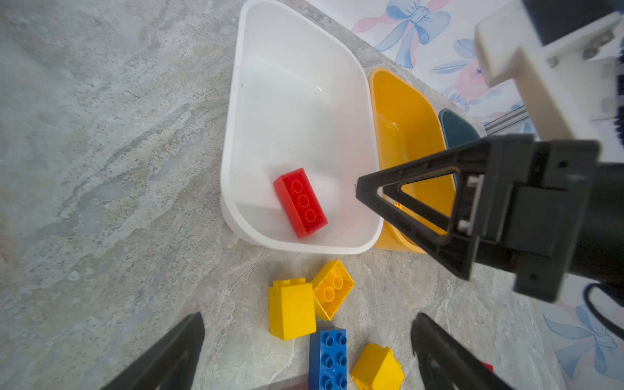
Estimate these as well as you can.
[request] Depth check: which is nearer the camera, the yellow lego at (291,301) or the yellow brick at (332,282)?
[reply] the yellow lego
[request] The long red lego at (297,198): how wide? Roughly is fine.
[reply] about 36 mm
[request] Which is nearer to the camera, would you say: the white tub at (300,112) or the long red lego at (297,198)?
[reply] the long red lego
